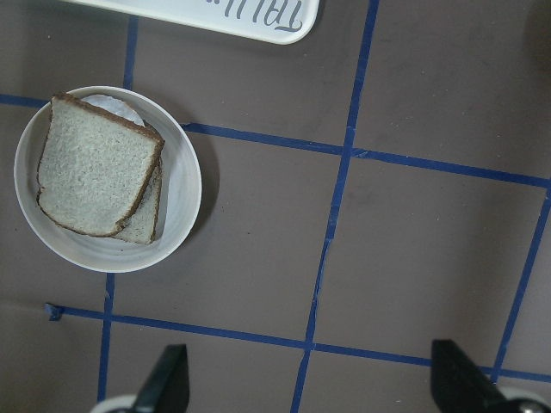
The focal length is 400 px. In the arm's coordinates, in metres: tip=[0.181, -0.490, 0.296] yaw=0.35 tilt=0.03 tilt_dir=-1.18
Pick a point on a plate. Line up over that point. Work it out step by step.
Plate: pixel (98, 254)
Where the gripper would land: (288, 221)
Offset right in the image: about -0.215 m
Offset up in the image: about -0.031 m
Image right, in the arm's axes = (cos(yaw), sin(yaw)) = (cos(0.35), sin(0.35)) = (0.939, 0.343)
Image up, in the arm's axes = (-sin(yaw), cos(yaw)) = (-0.343, 0.939)
Move = offset right * image right + offset up * image up = -0.215 * (0.939, 0.343) + (-0.031) * (-0.343, 0.939) = (-0.191, -0.103) m
Goal = tip + move = (0.181, -0.490) + (-0.191, -0.103) = (-0.010, -0.593) m
Distance to move = sqrt((-0.191)^2 + (-0.103)^2) = 0.217 m
Lined up to begin with (within 0.02 m)? 0.217 >= 0.02, so no
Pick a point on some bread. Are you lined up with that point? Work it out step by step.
Bread: pixel (100, 158)
Where the gripper would land: (288, 221)
Offset right in the image: about -0.185 m
Offset up in the image: about 0.076 m
Image right, in the arm's axes = (cos(yaw), sin(yaw)) = (cos(0.35), sin(0.35)) = (0.939, 0.343)
Image up, in the arm's axes = (-sin(yaw), cos(yaw)) = (-0.343, 0.939)
Move = offset right * image right + offset up * image up = -0.185 * (0.939, 0.343) + 0.076 * (-0.343, 0.939) = (-0.200, 0.008) m
Goal = tip + move = (0.181, -0.490) + (-0.200, 0.008) = (-0.019, -0.482) m
Distance to move = sqrt((-0.200)^2 + 0.008^2) = 0.200 m
Lined up (within 0.02 m)? 0.200 >= 0.02, so no
